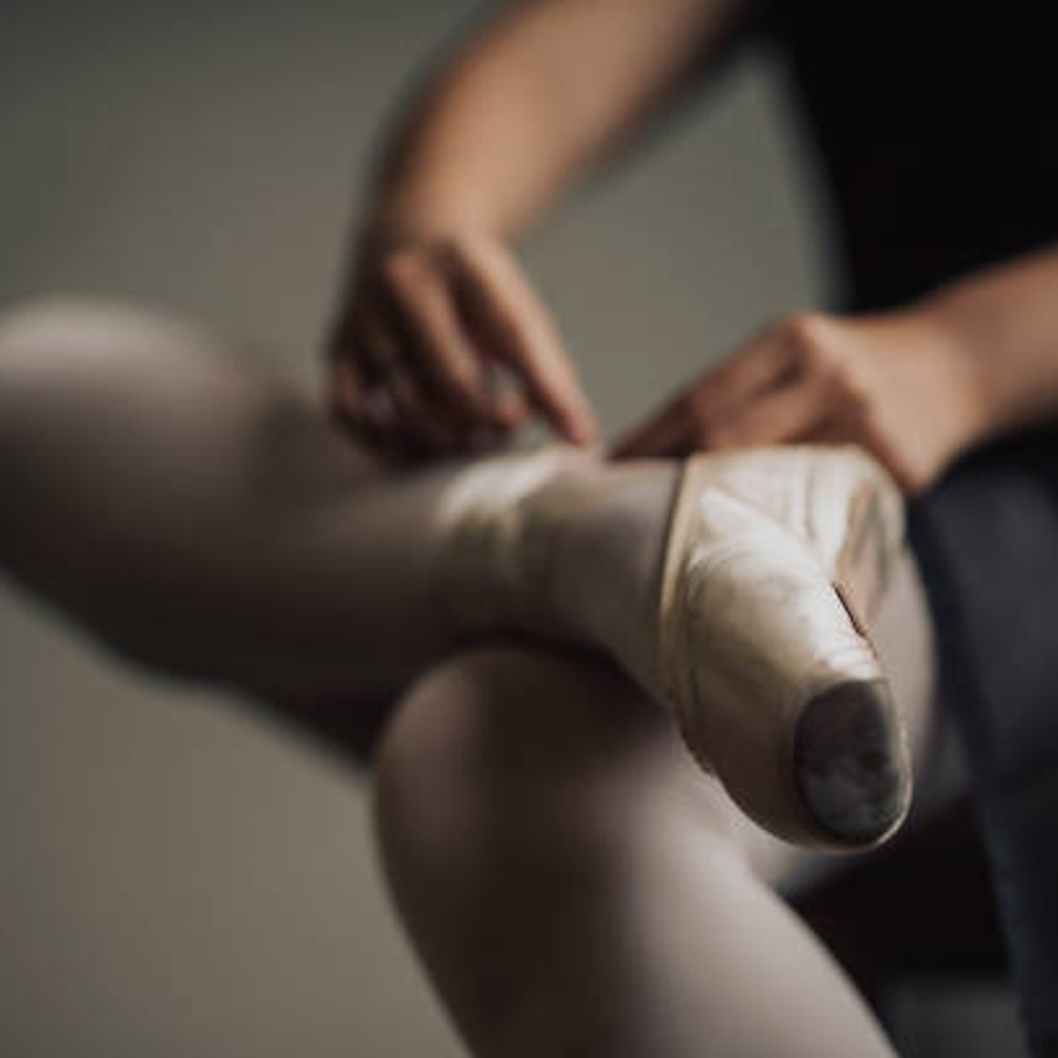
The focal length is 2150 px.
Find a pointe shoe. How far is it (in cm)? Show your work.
Location: (711, 608)
Opposite edges: (478, 462), (908, 758)
Apparent span = √((908 - 478)² + (758 - 462)²) = 522 px
Real span ≈ 19.0 cm
Distance from the camera = focal length × real span / apparent span = 2150 × 19.0 / 522 = 78.3 cm
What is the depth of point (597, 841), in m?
0.79
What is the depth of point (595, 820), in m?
0.79
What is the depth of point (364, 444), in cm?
107.5
